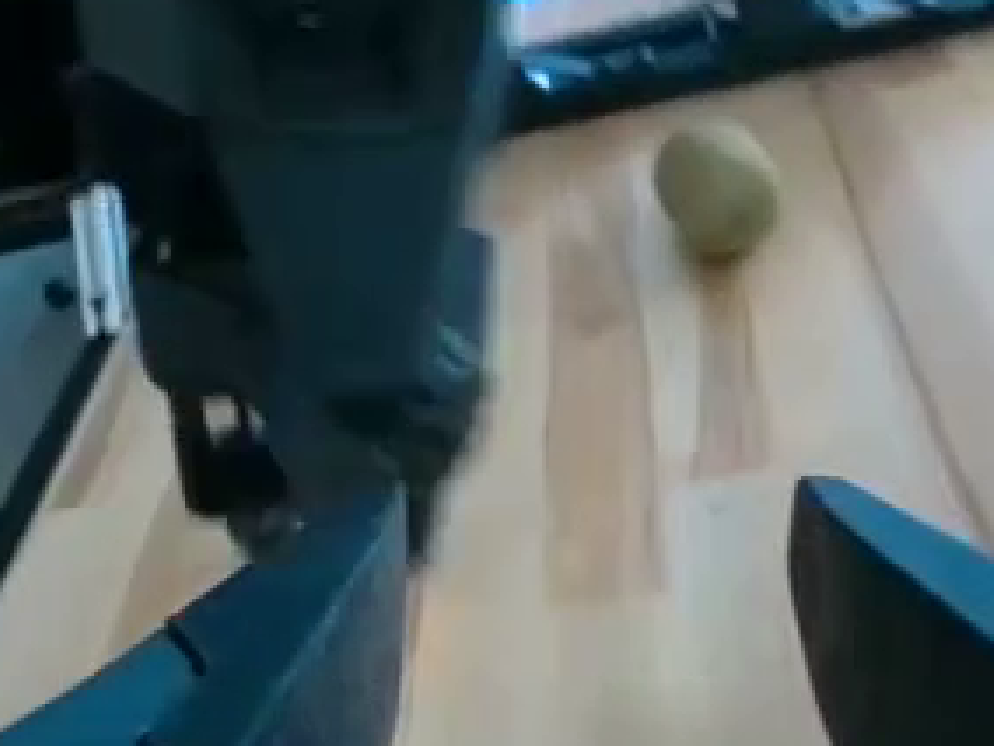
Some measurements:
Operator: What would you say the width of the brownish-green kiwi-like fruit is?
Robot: 4.9 cm
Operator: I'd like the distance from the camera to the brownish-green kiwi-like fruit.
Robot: 48.8 cm
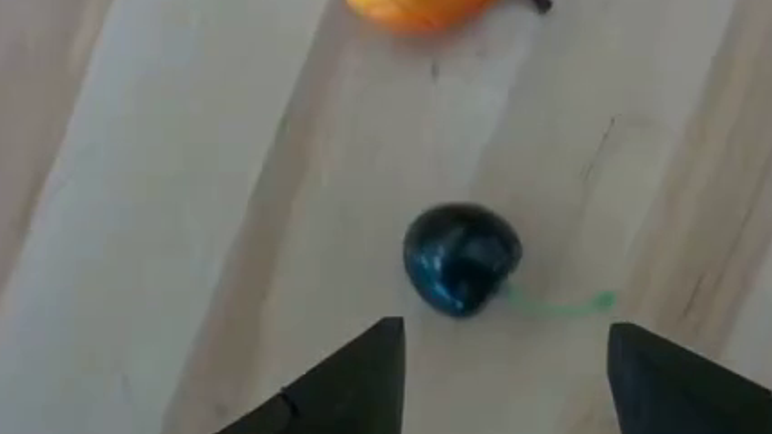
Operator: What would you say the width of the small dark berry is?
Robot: 2.5 cm
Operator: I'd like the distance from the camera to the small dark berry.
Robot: 12.9 cm
